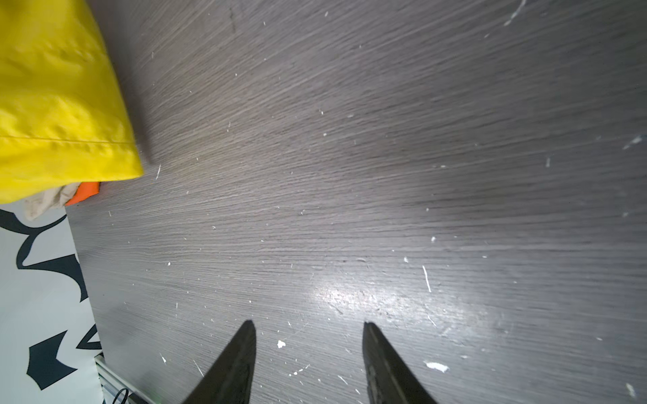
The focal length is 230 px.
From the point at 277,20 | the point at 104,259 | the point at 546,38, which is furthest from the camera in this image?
the point at 104,259

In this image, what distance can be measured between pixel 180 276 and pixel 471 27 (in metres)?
0.36

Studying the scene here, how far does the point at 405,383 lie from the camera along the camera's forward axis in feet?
0.20

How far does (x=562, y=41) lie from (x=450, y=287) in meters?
0.12

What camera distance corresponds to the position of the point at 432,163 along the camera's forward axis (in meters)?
0.13

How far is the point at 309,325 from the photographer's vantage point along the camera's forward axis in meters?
0.20

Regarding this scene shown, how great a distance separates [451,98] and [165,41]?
0.910 ft

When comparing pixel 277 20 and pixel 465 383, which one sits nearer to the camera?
pixel 465 383

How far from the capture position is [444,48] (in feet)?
0.40

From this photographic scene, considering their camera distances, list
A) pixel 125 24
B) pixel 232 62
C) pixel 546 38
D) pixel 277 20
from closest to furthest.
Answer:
pixel 546 38 → pixel 277 20 → pixel 232 62 → pixel 125 24

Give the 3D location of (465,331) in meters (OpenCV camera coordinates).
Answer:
(0.095, 0.072, 0.137)

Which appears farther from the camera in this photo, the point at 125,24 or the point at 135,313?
the point at 135,313

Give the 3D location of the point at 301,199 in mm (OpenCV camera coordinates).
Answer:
(-7, -4, 183)

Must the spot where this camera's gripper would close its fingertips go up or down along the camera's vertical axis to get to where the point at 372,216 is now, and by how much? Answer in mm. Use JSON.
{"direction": "up", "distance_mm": 42}

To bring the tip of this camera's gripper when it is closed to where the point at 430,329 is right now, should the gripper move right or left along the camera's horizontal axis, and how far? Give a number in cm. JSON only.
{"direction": "right", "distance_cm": 8.0}

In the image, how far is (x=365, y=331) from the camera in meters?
0.09

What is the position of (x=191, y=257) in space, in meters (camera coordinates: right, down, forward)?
(-0.144, 0.061, 0.278)

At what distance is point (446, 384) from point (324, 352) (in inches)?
3.58

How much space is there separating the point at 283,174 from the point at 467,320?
0.511 feet

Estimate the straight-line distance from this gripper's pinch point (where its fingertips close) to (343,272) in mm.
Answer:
84

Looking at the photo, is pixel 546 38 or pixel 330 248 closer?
pixel 546 38

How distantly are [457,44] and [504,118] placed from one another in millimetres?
44

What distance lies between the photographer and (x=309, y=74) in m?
0.16

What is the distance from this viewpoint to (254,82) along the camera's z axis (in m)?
0.19

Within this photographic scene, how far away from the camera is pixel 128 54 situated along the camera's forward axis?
27.8 cm

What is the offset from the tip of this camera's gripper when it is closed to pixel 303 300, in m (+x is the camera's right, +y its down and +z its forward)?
(-0.005, 0.029, 0.104)

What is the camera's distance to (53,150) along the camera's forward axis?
0.732ft
